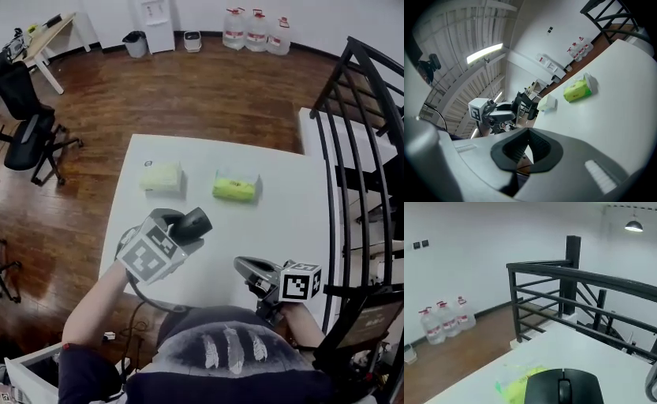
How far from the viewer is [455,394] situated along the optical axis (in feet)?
1.13

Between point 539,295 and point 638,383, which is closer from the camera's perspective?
point 638,383

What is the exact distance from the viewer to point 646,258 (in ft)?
12.39

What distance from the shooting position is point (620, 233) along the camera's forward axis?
4252mm

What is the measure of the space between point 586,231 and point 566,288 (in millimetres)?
3054

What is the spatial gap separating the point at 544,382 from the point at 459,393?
1.259 ft

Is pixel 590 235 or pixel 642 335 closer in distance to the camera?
pixel 642 335

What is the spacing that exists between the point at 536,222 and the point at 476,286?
1.82 metres

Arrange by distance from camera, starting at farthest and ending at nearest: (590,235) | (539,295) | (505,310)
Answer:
(590,235) > (505,310) > (539,295)

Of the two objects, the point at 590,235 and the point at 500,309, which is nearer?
the point at 500,309

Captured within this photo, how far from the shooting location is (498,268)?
279.8cm

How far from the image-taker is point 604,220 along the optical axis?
454.3 centimetres

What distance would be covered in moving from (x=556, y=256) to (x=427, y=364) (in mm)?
3392

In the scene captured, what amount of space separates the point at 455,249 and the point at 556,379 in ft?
8.68

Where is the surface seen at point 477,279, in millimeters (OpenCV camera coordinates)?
(-911, -421, 2575)

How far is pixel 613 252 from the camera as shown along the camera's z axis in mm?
4515

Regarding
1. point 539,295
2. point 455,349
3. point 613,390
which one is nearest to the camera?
point 613,390

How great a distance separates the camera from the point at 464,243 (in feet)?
7.71

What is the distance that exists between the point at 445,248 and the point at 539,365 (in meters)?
2.47

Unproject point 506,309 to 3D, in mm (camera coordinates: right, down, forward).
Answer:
(-485, 117, 3023)

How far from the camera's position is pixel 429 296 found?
2.11 m

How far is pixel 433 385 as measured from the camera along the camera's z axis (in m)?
1.31

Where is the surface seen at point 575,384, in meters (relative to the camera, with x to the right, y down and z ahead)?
(0.032, 0.058, 0.089)
